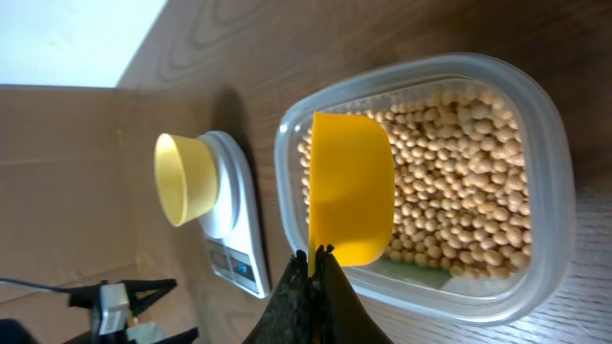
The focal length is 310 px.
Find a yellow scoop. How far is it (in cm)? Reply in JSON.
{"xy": [351, 158], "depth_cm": 11.5}
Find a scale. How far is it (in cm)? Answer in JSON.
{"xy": [230, 224], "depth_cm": 39.3}
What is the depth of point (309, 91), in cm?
29.7
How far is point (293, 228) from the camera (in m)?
0.222
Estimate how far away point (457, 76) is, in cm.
12.8
